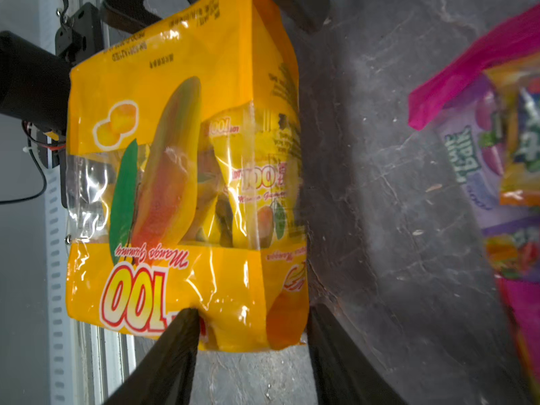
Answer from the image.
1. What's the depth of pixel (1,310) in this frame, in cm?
about 26.5 centimeters
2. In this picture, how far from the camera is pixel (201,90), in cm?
about 9.3 centimeters
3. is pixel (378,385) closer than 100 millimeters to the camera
yep
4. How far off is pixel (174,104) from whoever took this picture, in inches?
about 3.9 inches
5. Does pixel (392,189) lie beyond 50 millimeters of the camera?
yep
